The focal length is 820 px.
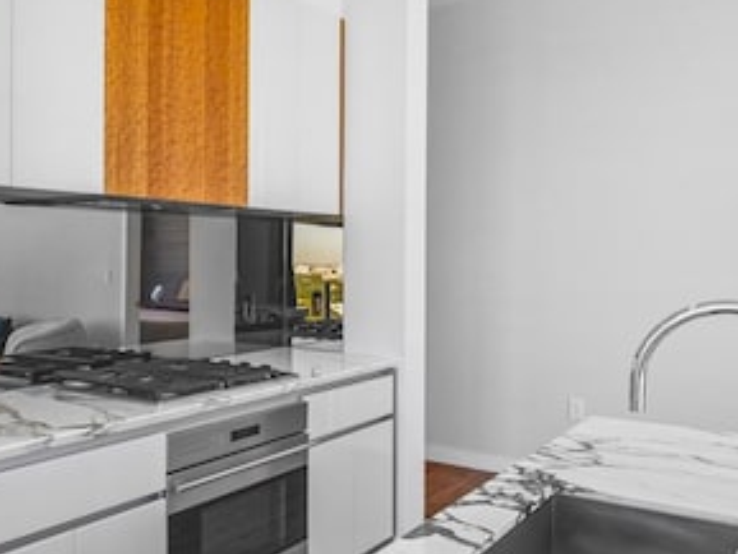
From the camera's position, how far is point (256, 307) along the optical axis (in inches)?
129

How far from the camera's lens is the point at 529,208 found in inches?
182

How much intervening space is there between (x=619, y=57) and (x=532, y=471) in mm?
3271

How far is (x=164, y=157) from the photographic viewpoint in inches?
95.7

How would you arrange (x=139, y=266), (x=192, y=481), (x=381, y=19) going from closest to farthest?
(x=192, y=481)
(x=139, y=266)
(x=381, y=19)

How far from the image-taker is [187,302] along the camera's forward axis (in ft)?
9.59

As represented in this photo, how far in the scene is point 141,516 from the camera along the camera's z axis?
1953 mm

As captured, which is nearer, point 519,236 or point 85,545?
point 85,545

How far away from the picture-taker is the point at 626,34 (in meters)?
4.34

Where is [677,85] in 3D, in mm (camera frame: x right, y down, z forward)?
(1473, -936, 4240)

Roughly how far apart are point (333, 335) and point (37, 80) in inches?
68.9

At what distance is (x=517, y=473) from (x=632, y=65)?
3.27 metres

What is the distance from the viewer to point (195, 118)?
8.36 ft

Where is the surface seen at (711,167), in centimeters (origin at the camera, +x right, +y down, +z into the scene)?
(160, -53, 417)

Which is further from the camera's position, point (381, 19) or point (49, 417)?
point (381, 19)

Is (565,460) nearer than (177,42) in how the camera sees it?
Yes

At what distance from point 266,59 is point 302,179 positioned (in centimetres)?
49

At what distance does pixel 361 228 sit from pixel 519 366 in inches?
66.2

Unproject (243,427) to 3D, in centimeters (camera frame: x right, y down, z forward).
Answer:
(-36, 42, 229)

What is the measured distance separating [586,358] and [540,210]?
815mm

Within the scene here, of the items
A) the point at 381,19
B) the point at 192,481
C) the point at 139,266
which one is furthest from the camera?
the point at 381,19

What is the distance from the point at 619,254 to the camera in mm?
4390

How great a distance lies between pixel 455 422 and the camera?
190 inches
